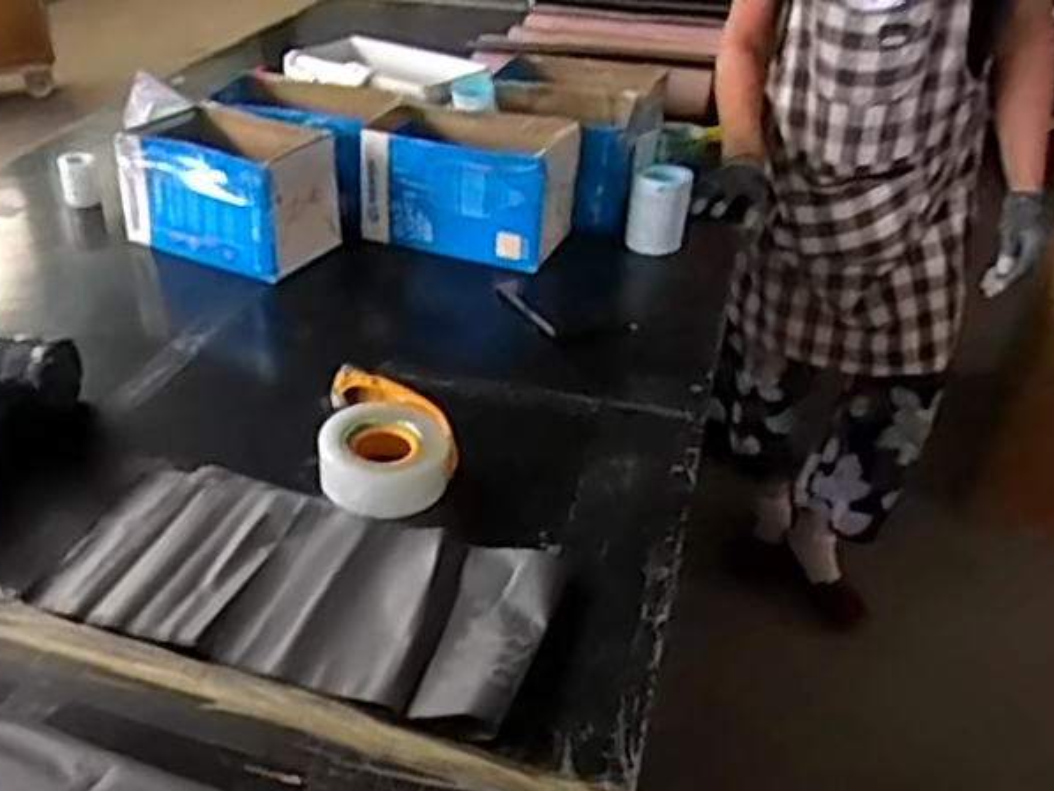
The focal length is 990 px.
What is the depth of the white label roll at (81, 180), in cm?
153.6
